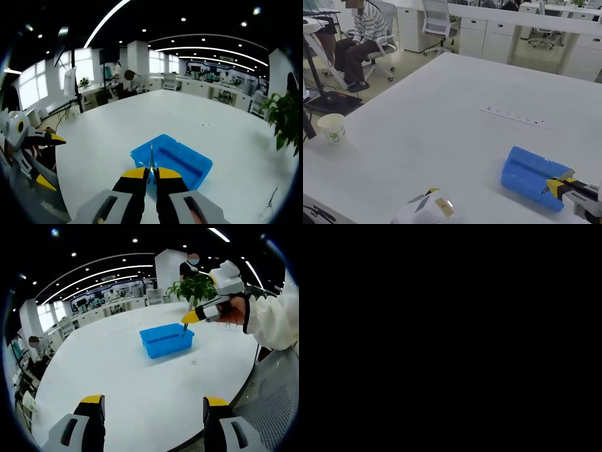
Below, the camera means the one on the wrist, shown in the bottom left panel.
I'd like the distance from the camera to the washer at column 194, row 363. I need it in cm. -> 26.9 cm
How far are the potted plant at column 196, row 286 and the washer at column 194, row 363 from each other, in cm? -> 55.6 cm
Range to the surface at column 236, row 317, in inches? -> 6.4 in
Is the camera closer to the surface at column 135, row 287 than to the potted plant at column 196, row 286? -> No
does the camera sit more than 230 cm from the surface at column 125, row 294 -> Yes
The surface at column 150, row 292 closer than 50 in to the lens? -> No
